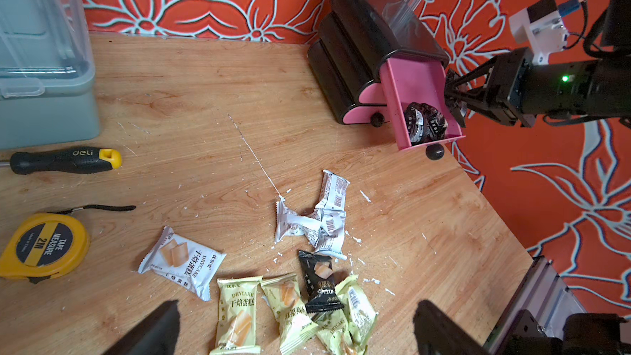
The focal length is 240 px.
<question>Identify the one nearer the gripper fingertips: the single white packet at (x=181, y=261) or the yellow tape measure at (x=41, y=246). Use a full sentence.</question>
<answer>Considering the single white packet at (x=181, y=261) and the yellow tape measure at (x=41, y=246), the one nearest the gripper tips turns out to be the single white packet.</answer>
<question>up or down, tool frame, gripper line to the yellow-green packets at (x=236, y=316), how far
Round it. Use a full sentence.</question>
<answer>The up/down move of the end effector in its own frame that lines it up with the yellow-green packets at (x=236, y=316) is 16 centimeters down.</answer>
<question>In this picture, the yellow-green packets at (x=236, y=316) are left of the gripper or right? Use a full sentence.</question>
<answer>In this image, the yellow-green packets at (x=236, y=316) sit on the gripper's left.</answer>
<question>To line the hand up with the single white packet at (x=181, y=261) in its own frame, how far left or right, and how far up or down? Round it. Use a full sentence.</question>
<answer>The in-plane displacement from the gripper axis to the single white packet at (x=181, y=261) amounts to 13 centimeters left and 12 centimeters down.</answer>
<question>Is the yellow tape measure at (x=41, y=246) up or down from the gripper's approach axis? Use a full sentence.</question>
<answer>To aim directly at the yellow tape measure at (x=41, y=246), the end effector must shift, in its own frame, down.</answer>
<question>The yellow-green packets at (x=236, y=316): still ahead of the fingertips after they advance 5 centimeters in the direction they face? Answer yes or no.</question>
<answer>yes</answer>
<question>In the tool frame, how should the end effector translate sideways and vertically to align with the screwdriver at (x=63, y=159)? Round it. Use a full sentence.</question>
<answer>The in-plane displacement from the gripper axis to the screwdriver at (x=63, y=159) amounts to 26 centimeters left and 2 centimeters down.</answer>
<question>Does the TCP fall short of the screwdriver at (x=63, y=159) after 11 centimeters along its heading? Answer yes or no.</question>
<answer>yes</answer>
